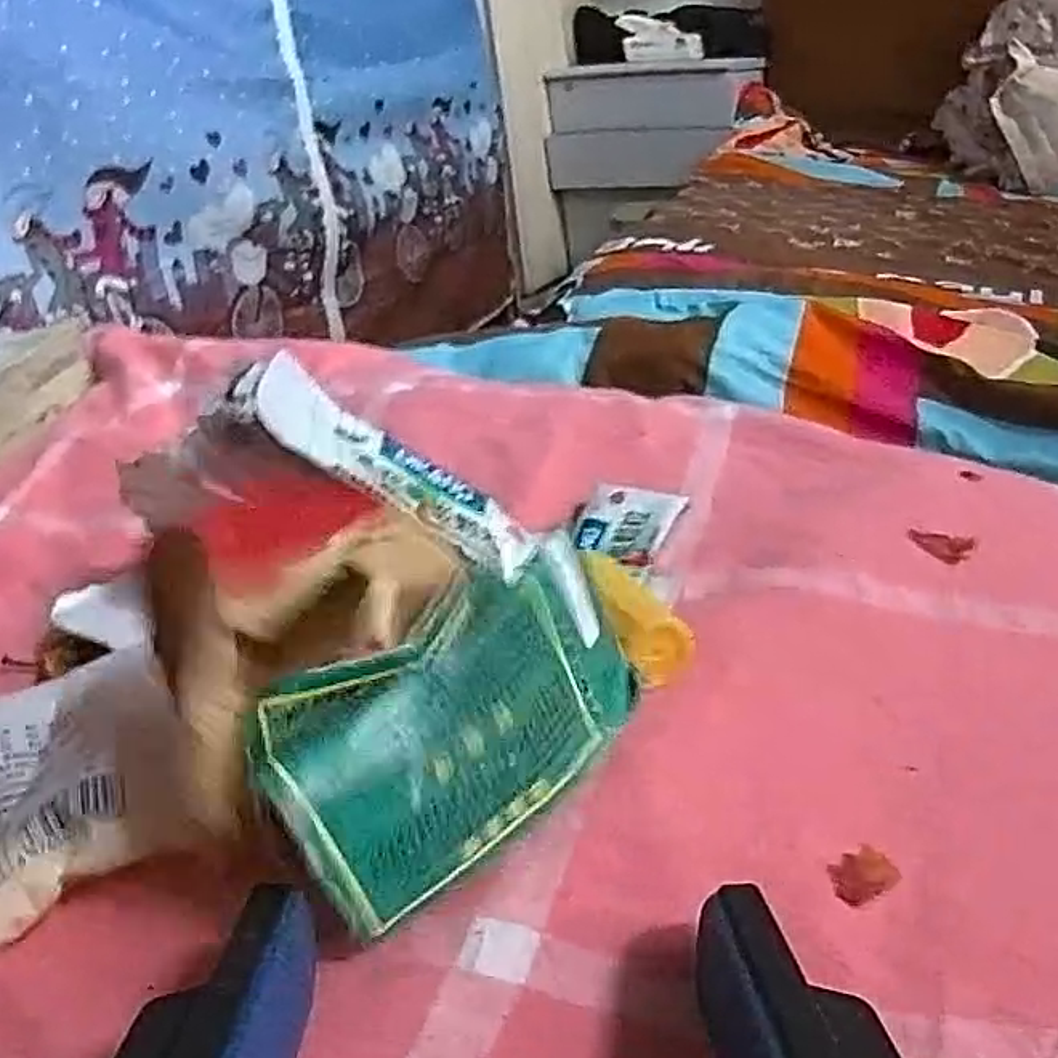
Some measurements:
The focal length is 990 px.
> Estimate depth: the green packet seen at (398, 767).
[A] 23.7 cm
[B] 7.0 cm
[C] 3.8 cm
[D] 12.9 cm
D
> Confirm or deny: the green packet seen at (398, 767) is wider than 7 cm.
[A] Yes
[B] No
B
